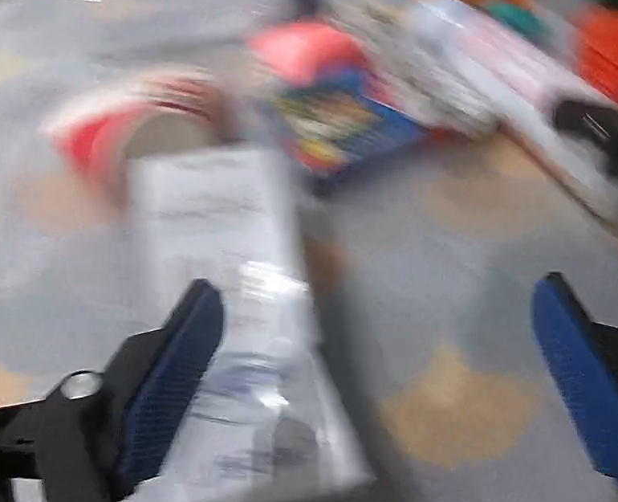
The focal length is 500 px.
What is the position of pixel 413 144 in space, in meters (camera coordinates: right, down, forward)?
(0.050, -0.050, 0.227)

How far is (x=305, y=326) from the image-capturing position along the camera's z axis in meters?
0.15

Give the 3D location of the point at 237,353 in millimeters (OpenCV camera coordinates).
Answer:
(-22, 31, 146)

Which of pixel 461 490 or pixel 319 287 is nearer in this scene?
pixel 461 490

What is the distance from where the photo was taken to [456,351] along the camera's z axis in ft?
0.60

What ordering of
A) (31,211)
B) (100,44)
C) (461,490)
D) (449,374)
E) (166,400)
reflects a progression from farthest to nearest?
(100,44) > (31,211) > (449,374) > (461,490) > (166,400)

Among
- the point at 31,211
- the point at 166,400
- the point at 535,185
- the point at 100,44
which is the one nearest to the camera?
the point at 166,400

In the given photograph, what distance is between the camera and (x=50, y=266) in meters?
0.19

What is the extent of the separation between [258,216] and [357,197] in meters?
0.07

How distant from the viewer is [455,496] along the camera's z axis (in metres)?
0.15

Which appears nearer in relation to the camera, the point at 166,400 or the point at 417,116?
the point at 166,400

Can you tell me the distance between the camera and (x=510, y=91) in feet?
0.74

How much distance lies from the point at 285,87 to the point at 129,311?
13.0 cm

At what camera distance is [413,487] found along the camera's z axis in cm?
15.4

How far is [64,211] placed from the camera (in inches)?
8.14

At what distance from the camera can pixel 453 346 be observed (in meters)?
0.18

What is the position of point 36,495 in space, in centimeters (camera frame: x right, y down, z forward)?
(-9.8, 9.1, 14.1)

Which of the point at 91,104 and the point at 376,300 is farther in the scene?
the point at 91,104

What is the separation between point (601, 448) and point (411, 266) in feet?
0.45

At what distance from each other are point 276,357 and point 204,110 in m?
0.11

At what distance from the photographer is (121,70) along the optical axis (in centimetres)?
26.4

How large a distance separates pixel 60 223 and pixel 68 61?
0.414 ft

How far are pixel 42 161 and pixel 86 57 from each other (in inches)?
3.50
